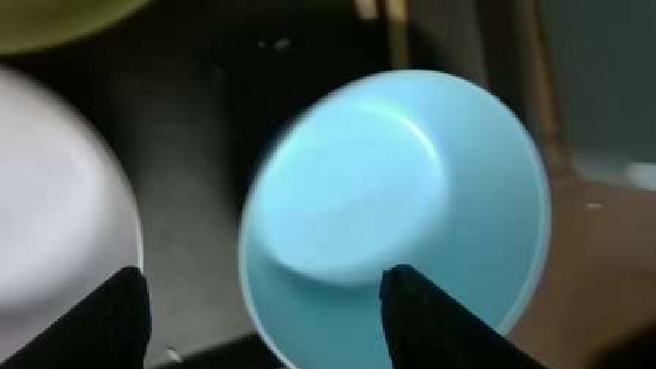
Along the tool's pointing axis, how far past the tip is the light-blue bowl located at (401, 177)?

4.3 inches

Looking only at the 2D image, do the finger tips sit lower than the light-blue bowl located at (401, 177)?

Yes

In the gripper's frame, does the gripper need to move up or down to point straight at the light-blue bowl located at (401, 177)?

Down

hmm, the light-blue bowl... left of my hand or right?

Right

